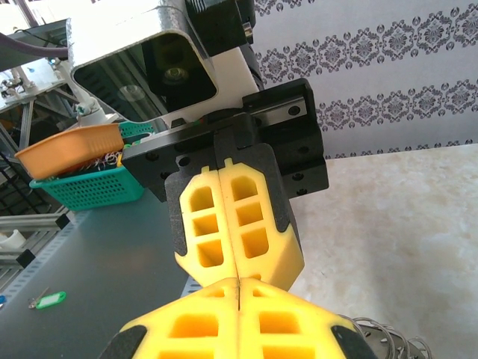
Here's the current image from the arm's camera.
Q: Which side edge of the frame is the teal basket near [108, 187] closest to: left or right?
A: left
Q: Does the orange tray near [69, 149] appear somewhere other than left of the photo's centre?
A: no
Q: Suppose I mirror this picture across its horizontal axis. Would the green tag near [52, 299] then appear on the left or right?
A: left
